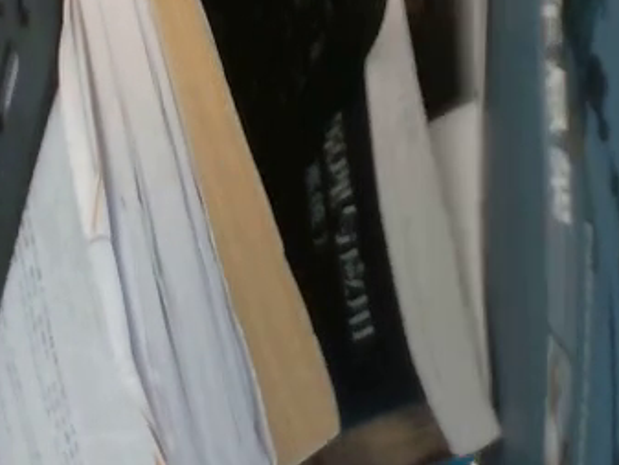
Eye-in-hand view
[request] Of the surface at (180, 401) and the surface at (48, 203), which lies nearer to the camera?
[reply] the surface at (180, 401)
[request] I wonder if the surface at (171, 256) is further away from the camera than the surface at (2, 236).
[reply] nope
[request] The surface at (30, 52) — depth?
[reply] 221 millimetres
